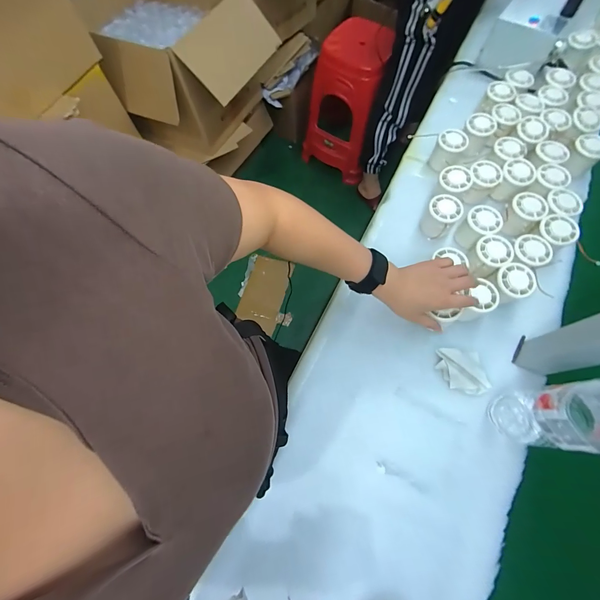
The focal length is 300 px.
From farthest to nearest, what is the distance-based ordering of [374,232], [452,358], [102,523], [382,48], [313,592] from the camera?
[382,48] → [374,232] → [452,358] → [313,592] → [102,523]

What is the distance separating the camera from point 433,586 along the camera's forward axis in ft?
1.24

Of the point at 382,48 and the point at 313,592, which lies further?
the point at 382,48

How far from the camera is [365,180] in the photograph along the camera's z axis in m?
1.43

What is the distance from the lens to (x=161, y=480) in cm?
16.3

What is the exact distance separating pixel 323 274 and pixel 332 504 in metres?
1.08

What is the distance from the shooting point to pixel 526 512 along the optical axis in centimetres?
75.1

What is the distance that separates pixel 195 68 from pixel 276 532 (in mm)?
1143

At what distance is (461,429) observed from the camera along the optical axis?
0.44 metres

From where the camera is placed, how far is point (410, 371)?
0.47 meters

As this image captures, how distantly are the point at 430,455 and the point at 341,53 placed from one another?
1.39 metres

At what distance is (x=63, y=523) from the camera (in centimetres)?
14.1

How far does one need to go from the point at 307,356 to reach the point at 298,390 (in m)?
0.05

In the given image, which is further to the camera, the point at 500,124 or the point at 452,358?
the point at 500,124

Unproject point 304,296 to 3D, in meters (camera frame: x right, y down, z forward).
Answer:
(0.022, -0.018, 1.423)

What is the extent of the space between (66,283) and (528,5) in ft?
3.25

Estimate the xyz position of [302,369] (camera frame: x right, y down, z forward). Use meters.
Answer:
(0.004, 0.111, 0.483)

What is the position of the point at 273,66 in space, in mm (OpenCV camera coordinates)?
(-116, -1007, 1316)

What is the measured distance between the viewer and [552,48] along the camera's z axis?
0.62 meters

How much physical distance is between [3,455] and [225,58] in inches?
44.21

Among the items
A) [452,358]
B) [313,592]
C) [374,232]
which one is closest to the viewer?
[313,592]

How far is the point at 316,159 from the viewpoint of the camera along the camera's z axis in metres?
1.61

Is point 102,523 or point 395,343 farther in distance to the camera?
point 395,343
